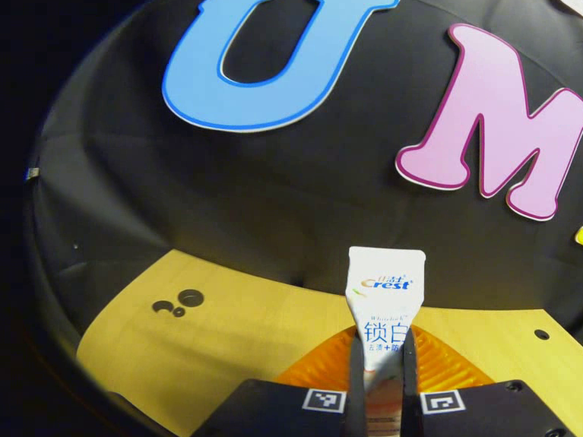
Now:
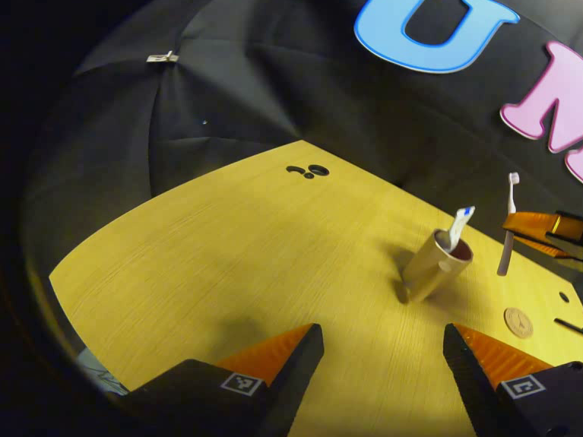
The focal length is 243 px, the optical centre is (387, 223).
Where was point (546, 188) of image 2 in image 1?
[488, 242]
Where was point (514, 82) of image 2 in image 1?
[408, 107]
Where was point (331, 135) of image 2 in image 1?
[199, 239]
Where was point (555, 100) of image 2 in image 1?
[477, 118]
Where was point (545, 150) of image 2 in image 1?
[477, 198]
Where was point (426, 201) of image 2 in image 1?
[340, 296]
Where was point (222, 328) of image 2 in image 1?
out of view
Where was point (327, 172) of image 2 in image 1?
[201, 298]
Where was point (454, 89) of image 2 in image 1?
[317, 148]
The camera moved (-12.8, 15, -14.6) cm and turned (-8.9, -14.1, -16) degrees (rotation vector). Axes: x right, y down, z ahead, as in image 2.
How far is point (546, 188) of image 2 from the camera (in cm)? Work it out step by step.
In image 1: (488, 242)
Lens distortion: too large to triangulate
Depth ≈ 53.3 cm
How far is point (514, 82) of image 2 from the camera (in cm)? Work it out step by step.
In image 1: (408, 107)
Lens distortion: too large to triangulate
Depth ≈ 38.9 cm
